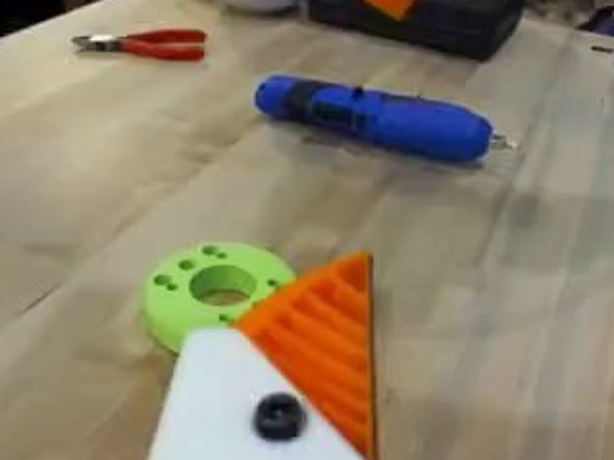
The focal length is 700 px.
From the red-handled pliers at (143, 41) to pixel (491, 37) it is 374 mm.
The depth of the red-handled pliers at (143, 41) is 752 mm.
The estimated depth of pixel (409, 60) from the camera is 780 mm.
